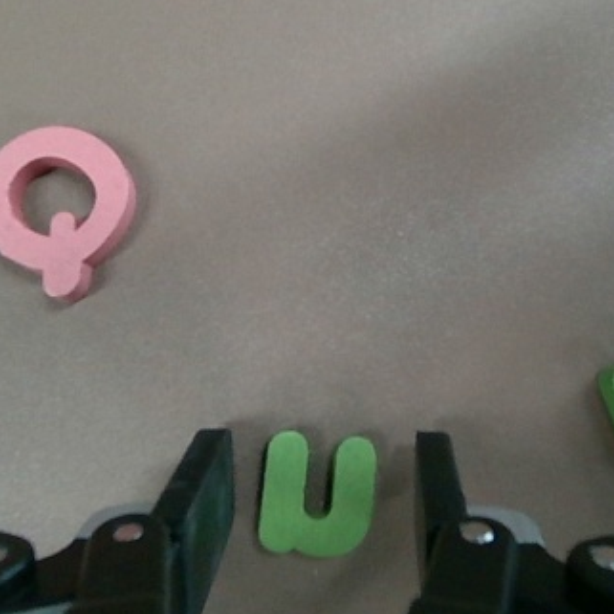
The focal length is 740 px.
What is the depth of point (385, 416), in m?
0.166
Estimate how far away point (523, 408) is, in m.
0.170
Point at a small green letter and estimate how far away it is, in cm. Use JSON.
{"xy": [289, 528], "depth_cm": 15.2}
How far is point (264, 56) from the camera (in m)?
0.184
